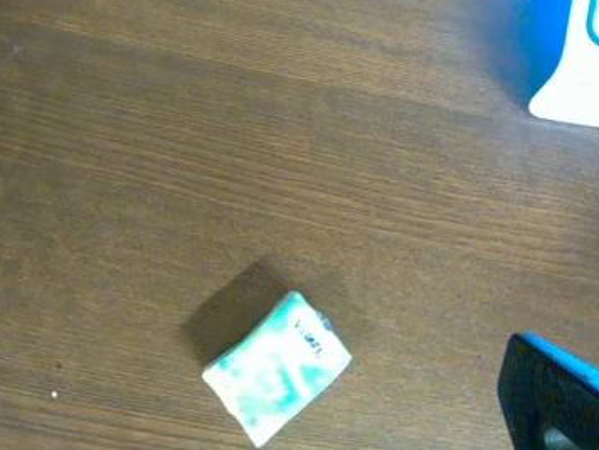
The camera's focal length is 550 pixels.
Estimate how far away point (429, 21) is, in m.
0.43
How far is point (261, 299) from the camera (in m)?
0.36
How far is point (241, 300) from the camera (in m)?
0.36
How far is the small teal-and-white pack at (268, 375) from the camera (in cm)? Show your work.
True size ≈ 7.7 cm
Edge pixels: (229, 410), (328, 322)
Size in pixels = √((328 - 229)² + (410 - 322)²) = 132 px
Distance from the camera = focal length · true size / size in pixels = 550 · 7.7 / 132 = 32.1 cm
